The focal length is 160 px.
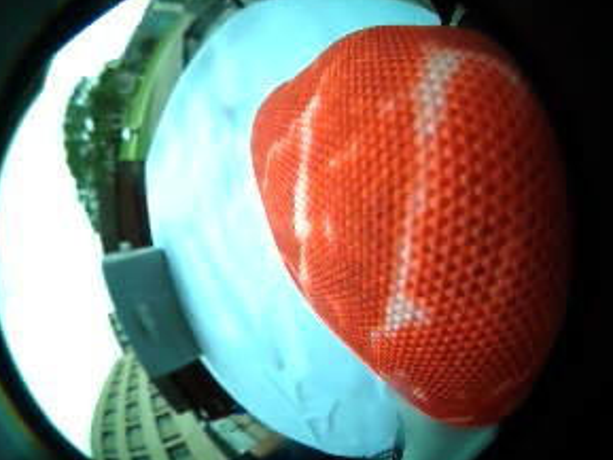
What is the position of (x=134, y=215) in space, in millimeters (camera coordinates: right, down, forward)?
(-1251, -92, 776)

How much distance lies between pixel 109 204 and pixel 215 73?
1.670m

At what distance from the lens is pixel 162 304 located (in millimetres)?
253

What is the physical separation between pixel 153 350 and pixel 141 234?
106.6cm

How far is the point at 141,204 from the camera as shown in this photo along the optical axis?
0.824 meters

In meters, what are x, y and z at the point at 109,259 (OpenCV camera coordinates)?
(-0.364, 0.070, 0.162)

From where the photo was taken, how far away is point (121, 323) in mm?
164

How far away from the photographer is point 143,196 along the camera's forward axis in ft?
2.765

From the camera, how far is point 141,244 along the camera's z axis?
0.782 metres

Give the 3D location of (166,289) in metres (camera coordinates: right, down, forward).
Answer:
(-0.299, 0.144, 0.266)

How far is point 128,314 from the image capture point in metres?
0.180

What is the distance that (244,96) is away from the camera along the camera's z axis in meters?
0.098

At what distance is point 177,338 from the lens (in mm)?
269

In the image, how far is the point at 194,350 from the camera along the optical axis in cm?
30.0

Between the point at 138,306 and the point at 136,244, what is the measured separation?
101.6cm
